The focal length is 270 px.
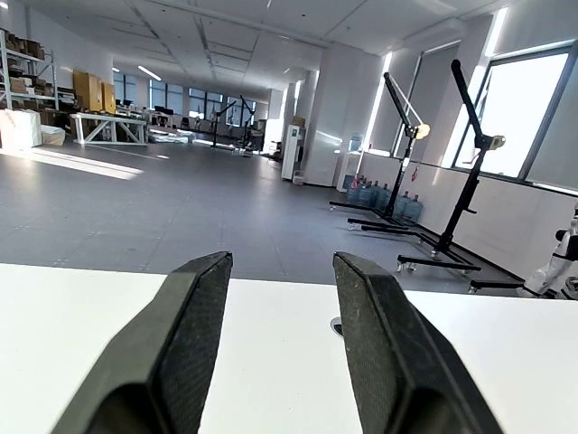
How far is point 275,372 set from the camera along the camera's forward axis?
332 mm

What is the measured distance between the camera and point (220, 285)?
0.087 meters

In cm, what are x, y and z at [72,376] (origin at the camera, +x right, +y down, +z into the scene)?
(-22.2, 14.3, 28.0)

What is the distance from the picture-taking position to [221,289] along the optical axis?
0.285 feet

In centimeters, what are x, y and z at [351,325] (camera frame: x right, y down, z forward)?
(1.8, 2.5, 7.8)

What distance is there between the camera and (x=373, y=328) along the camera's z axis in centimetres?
6.4

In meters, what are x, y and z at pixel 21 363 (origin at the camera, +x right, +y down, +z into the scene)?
(-0.278, 0.131, 0.279)

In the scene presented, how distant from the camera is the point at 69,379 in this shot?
0.907 ft

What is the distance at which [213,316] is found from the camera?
0.257ft

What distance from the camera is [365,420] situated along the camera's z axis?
0.068 metres

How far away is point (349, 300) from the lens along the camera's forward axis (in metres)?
0.080

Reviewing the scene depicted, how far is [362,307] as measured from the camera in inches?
2.78
